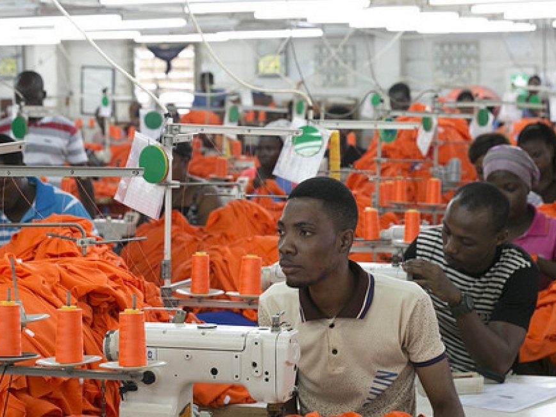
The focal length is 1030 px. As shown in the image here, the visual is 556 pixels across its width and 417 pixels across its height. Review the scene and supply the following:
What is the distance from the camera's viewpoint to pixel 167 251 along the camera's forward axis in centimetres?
378

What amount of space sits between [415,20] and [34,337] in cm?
538

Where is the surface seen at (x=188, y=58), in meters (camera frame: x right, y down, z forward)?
(-1.52, -2.55, 17.58)

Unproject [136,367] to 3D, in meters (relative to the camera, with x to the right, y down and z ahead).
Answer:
(-0.33, 0.37, 2.38)

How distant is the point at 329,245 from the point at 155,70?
1506cm

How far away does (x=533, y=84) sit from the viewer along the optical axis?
13256mm

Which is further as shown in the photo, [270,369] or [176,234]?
[176,234]

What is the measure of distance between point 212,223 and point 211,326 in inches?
118

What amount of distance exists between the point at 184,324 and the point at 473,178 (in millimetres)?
5880

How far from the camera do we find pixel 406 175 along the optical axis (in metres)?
8.00

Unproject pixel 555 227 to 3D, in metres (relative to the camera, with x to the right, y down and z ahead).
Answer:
(1.28, 0.09, 4.83)

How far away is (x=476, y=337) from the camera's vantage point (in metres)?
3.42

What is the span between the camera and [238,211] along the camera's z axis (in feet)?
18.2

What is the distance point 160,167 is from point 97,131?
41.4 ft

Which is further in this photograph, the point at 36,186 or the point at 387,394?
the point at 36,186

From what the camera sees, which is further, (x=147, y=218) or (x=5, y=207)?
(x=147, y=218)

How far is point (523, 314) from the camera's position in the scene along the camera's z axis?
3.62 metres

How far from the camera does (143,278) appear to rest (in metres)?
4.18

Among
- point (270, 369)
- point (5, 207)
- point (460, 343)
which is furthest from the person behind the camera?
point (5, 207)

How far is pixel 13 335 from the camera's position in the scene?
2498 mm

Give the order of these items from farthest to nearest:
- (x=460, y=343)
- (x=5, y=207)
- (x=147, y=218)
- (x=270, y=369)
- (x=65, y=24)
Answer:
1. (x=65, y=24)
2. (x=147, y=218)
3. (x=5, y=207)
4. (x=460, y=343)
5. (x=270, y=369)

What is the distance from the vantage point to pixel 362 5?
6431 mm

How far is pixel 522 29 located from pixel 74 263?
22.4 feet
